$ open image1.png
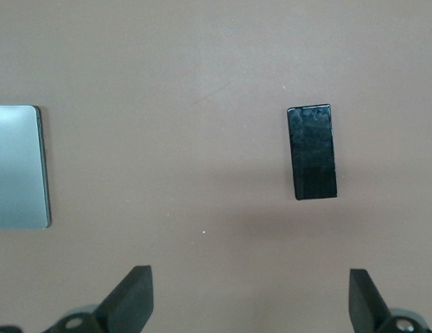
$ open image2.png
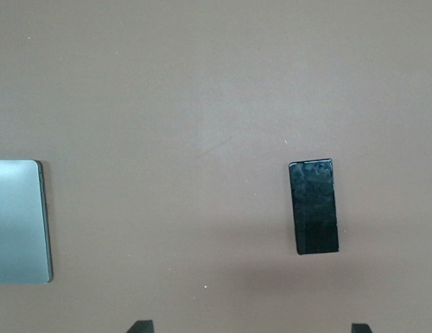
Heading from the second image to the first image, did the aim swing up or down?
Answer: down
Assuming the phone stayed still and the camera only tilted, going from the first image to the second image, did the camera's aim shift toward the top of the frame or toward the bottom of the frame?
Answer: toward the top of the frame
